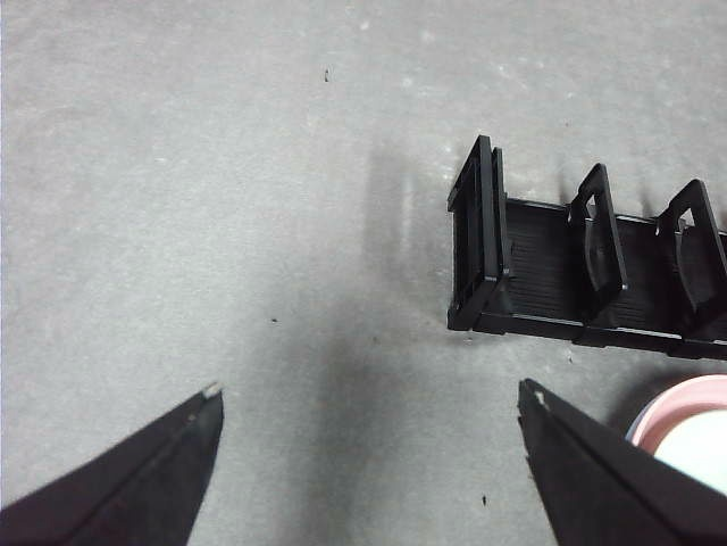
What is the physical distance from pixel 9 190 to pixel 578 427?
1.402 ft

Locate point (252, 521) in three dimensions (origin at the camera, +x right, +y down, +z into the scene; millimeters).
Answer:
(-70, 145, 304)

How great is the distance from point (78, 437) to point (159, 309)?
0.297 feet

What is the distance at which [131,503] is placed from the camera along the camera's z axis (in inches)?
3.31

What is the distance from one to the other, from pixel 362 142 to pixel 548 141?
177 mm

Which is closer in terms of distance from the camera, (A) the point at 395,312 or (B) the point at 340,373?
(B) the point at 340,373

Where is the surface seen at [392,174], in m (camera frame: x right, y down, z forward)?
(0.017, -0.085, 0.441)

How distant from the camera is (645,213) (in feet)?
1.517

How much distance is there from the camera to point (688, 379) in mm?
390

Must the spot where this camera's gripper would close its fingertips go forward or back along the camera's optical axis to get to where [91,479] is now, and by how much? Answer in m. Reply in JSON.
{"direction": "back", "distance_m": 0.041}

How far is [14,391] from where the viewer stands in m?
0.317

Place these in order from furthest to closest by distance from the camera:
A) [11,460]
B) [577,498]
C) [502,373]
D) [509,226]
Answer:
[509,226], [502,373], [11,460], [577,498]

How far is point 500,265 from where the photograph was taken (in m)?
0.320

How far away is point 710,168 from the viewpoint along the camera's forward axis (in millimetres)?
501

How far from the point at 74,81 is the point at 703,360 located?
558mm

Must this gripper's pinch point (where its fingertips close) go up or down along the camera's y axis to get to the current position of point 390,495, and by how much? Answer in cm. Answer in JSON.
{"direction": "down", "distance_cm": 10.8}

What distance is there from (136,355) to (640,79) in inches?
21.76

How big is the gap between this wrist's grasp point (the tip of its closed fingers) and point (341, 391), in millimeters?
230

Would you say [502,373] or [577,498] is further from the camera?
[502,373]

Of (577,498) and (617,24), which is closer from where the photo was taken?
(577,498)

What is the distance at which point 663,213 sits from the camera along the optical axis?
42.9 cm

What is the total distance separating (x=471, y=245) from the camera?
1.182 feet

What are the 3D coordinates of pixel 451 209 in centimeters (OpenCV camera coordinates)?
(6.6, -5.3, 42.9)

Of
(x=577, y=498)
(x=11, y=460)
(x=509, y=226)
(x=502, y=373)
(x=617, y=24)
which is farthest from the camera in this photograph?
(x=617, y=24)

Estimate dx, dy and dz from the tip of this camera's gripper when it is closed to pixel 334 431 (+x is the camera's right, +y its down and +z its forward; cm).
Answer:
(-2.5, 7.3, 21.1)

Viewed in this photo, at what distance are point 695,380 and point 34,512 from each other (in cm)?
39.8

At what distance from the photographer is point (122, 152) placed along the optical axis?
41.1 cm
